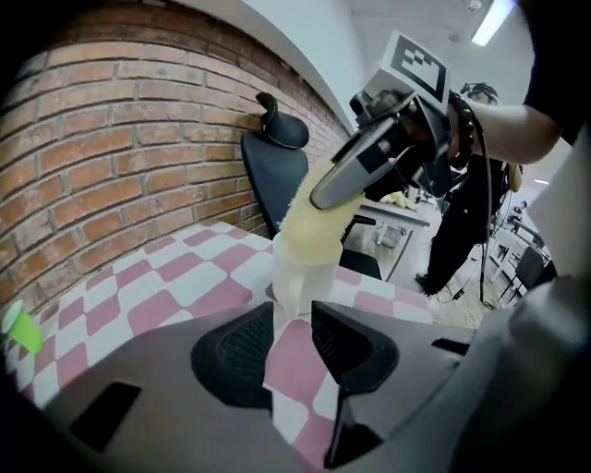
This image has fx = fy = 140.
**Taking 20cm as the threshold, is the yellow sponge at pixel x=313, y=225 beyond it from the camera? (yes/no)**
no

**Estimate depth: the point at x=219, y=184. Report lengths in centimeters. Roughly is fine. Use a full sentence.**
The point at x=219, y=184 lies at roughly 43cm from the camera.

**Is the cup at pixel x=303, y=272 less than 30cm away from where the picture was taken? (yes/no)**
yes

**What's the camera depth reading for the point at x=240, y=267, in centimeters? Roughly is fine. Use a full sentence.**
The point at x=240, y=267 has a depth from the camera of 25cm.

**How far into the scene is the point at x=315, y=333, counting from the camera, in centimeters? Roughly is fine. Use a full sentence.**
The image puts the point at x=315, y=333 at a depth of 9cm.

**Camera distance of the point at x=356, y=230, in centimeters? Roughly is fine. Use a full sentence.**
The camera is separated from the point at x=356, y=230 by 219cm.

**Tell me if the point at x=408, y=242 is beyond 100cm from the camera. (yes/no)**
no

